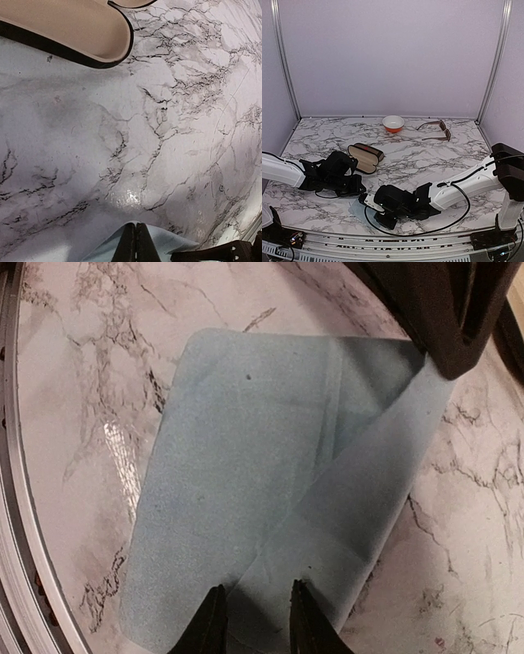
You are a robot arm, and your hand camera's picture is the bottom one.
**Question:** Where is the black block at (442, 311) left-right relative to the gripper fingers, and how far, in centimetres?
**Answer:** Seen from the wrist camera, the black block at (442, 311) is offset from the fingertips by 4 cm to the right.

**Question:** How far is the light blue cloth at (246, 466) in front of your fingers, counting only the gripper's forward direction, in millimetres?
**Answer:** Measured along the approach axis, the fingertips are short of the light blue cloth at (246, 466) by 31 mm.

